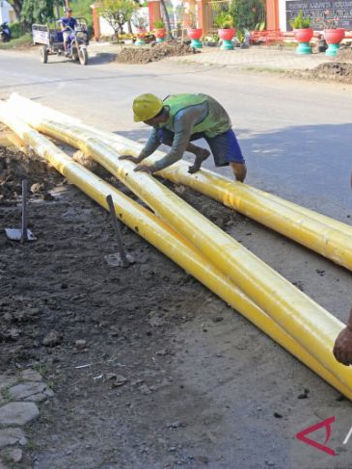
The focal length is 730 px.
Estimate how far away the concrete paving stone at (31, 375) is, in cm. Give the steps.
Edges: (19, 374), (42, 376)
True span: about 12.4 cm
Apparent span = sqrt((42 - 19)^2 + (376 - 374)^2) = 23 px
Distance from the camera = focal length * true span / apparent span = 730 * 12.4 / 23 = 393.6 cm
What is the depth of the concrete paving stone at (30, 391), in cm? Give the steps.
Edges: (8, 390), (46, 392)
True span: about 19.6 cm
Apparent span = sqrt((46 - 8)^2 + (392 - 390)^2) = 38 px
Distance from the camera = focal length * true span / apparent span = 730 * 19.6 / 38 = 376.5 cm
